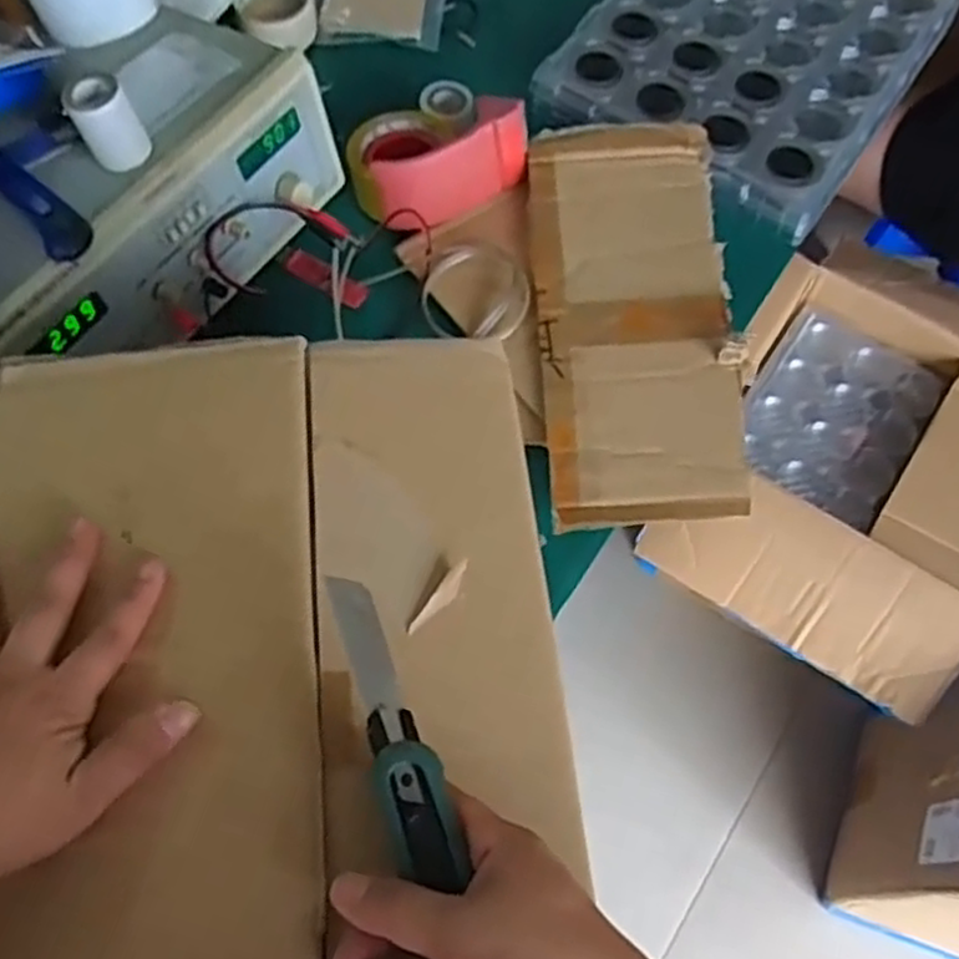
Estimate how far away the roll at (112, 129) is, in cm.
61.9
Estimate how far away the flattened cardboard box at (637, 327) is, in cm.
77.3
